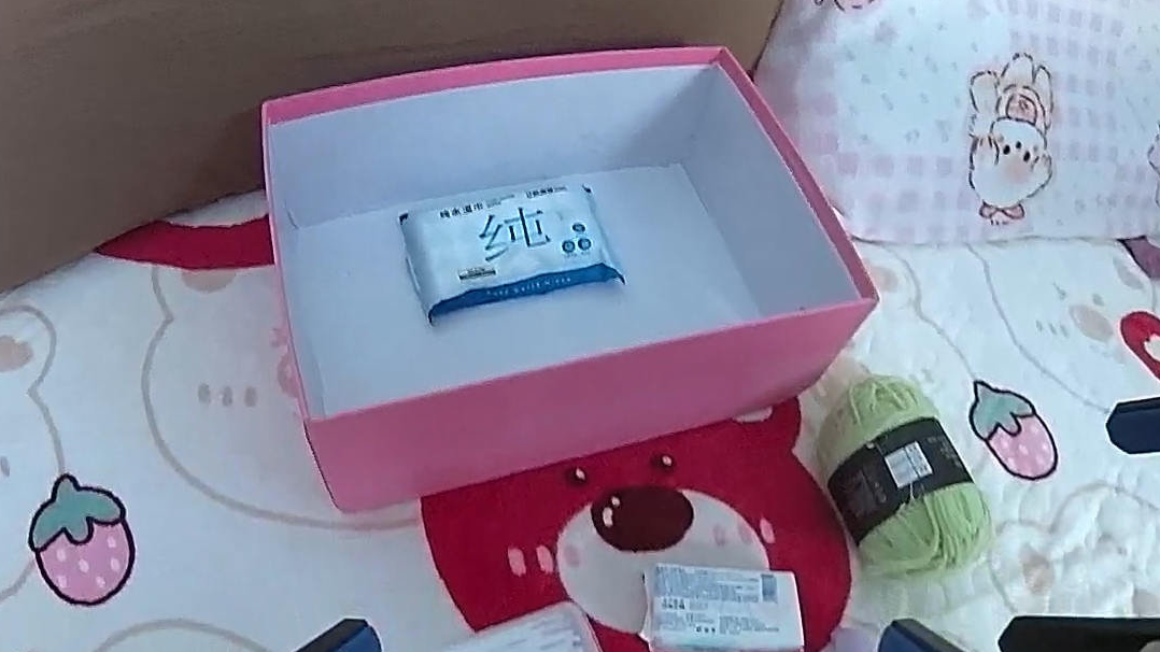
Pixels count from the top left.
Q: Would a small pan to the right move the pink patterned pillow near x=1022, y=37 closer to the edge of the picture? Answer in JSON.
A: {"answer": "no"}
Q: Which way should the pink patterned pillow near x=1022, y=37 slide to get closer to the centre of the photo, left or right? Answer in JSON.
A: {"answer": "left"}
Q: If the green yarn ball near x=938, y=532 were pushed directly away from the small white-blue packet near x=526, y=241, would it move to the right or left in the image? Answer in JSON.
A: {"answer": "right"}
